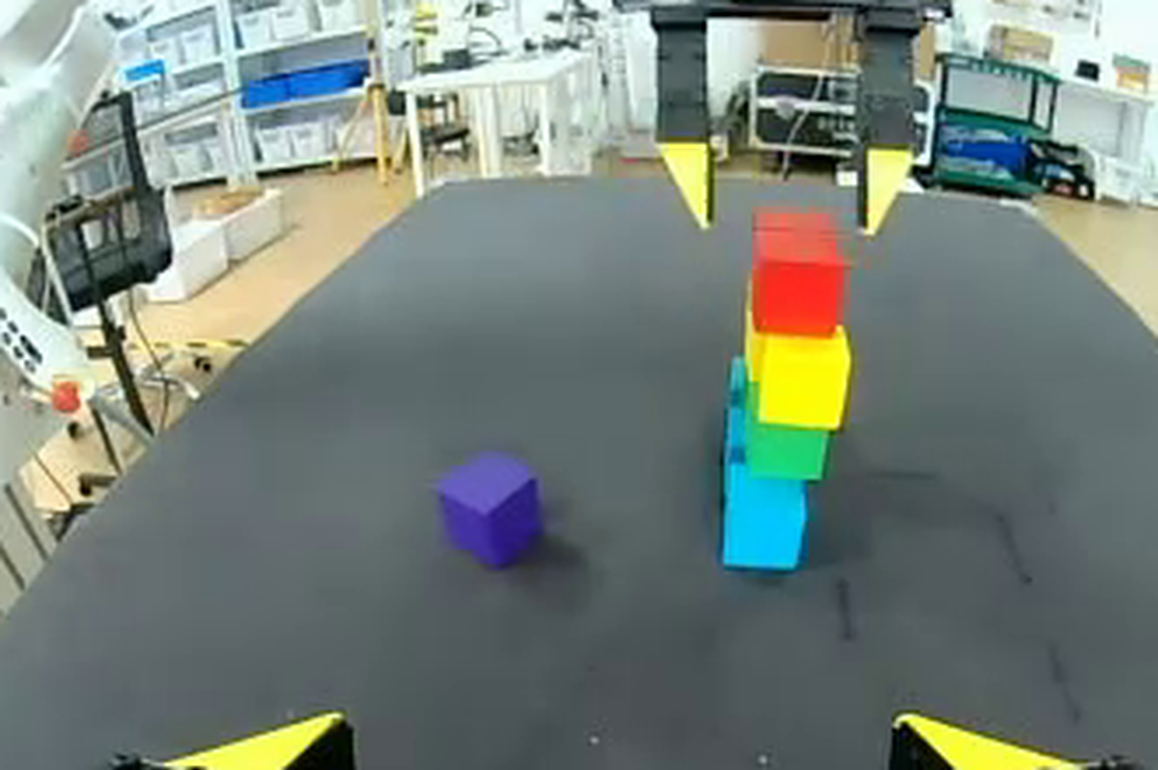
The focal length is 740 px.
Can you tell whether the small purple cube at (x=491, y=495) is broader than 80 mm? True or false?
false
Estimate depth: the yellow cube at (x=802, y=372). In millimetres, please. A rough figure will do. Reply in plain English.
Around 256 mm.
